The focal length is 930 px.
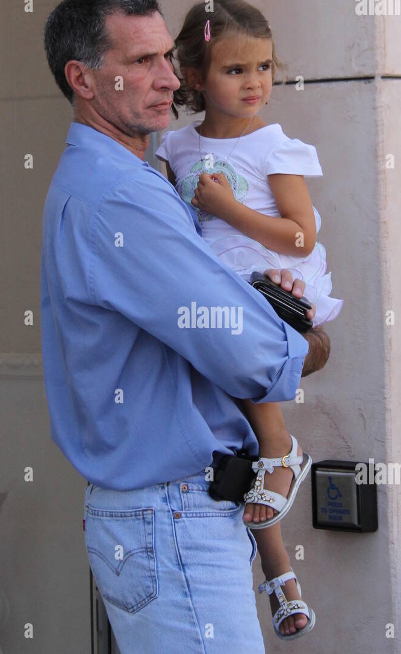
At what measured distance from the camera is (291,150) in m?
2.43

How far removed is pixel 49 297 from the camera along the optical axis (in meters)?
2.12

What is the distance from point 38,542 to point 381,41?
2.10m

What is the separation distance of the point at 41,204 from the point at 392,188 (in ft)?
4.03

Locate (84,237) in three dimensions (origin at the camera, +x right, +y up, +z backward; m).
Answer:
(-0.23, 0.18, -1.86)

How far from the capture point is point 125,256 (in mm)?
1817

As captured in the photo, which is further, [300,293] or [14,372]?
[14,372]

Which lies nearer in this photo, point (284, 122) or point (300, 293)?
point (300, 293)

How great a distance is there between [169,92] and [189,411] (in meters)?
0.70

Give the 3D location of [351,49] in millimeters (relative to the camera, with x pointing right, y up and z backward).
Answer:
(530, 971, -3274)

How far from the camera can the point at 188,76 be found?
8.10ft

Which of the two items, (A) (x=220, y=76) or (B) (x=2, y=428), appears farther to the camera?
(B) (x=2, y=428)

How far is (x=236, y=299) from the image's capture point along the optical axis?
1840mm

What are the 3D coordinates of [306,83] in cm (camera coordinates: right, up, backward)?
(38, 88, -337)

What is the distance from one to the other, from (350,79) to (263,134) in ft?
3.23

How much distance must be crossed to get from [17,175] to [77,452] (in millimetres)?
1376

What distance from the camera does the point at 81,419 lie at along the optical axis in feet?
6.57

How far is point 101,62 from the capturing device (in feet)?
6.59

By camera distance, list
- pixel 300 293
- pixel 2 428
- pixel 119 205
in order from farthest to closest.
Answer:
pixel 2 428, pixel 300 293, pixel 119 205

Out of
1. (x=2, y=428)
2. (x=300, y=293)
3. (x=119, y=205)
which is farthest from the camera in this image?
(x=2, y=428)

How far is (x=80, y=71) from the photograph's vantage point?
2023 mm

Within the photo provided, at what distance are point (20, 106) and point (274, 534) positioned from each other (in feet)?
5.43

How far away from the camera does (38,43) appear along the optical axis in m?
3.14
